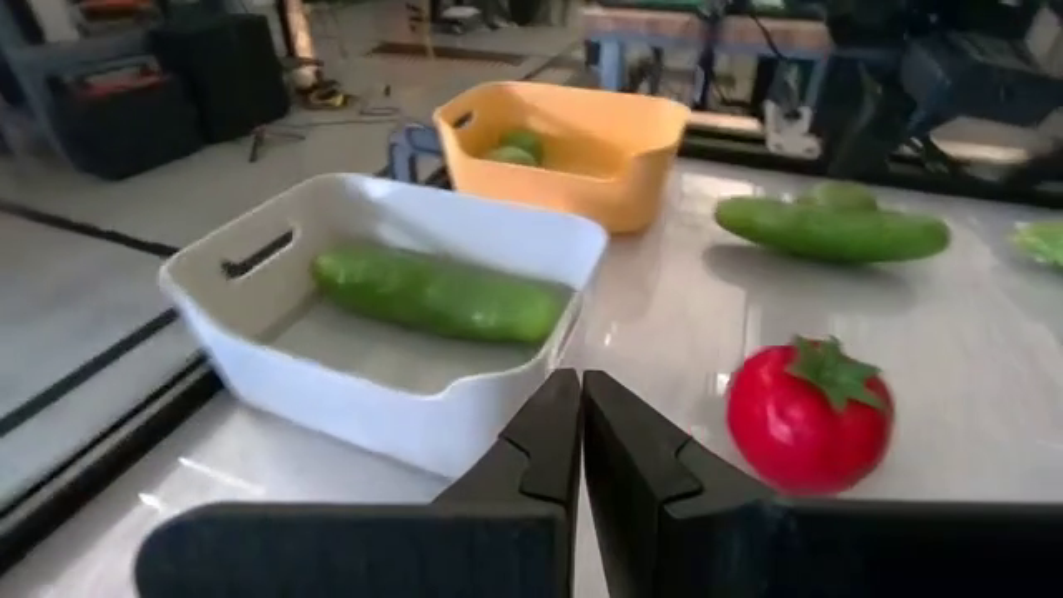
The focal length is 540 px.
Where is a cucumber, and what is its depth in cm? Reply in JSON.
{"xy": [814, 231], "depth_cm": 40.0}
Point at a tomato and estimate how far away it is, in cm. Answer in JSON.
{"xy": [809, 401], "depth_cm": 22.1}
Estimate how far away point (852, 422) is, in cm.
21.6
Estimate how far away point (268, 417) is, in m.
0.286
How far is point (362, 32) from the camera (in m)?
5.050
